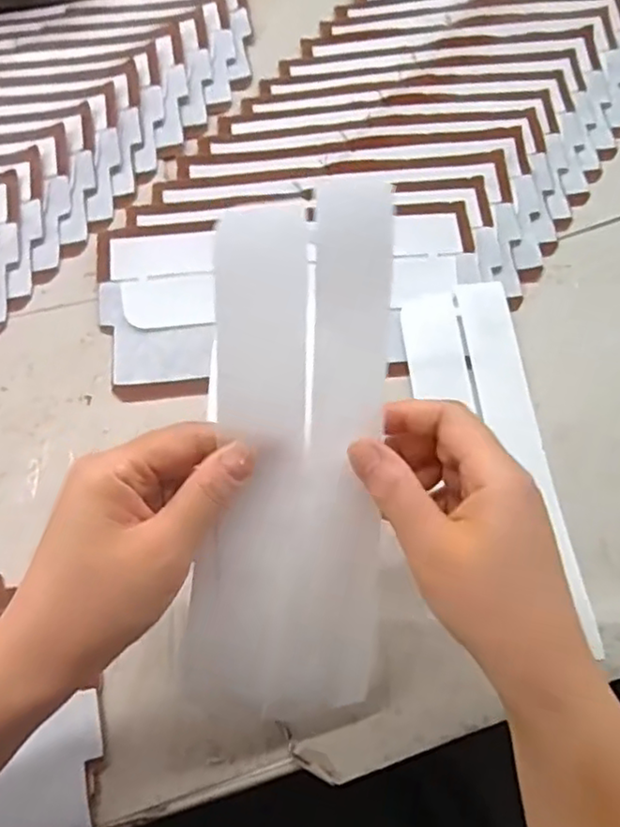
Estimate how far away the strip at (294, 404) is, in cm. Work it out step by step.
Edges: (316, 189), (297, 712)
Actual size ~ 21.2 cm
Size in pixels = sqrt((316 - 297)**2 + (712 - 189)**2) = 523 px
Focal length ~ 660 px
Distance from the camera = focal length * actual size / size in pixels = 660 * 21.2 / 523 = 26.8 cm
